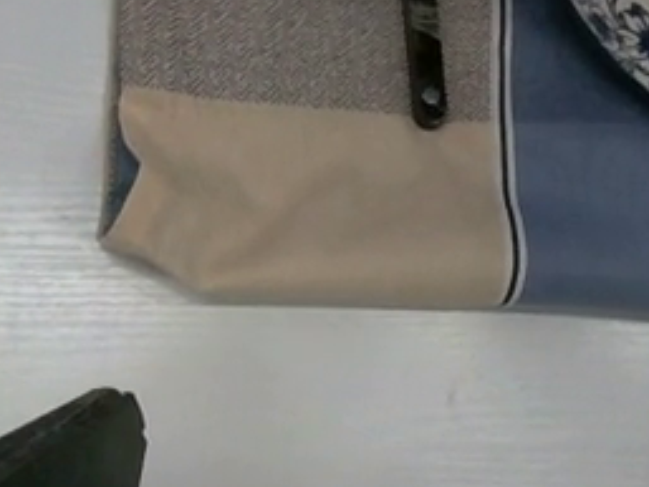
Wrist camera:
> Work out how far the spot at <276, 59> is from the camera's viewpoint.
I'd say 37.3 centimetres.
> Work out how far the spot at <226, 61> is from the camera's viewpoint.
I'd say 37.0 centimetres.
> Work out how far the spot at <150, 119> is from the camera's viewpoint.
I'd say 36.2 centimetres.
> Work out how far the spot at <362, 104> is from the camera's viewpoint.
I'd say 37.5 centimetres.
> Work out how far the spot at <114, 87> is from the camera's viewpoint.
I'd say 36.9 centimetres.
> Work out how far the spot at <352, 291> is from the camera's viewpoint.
I'd say 36.0 centimetres.
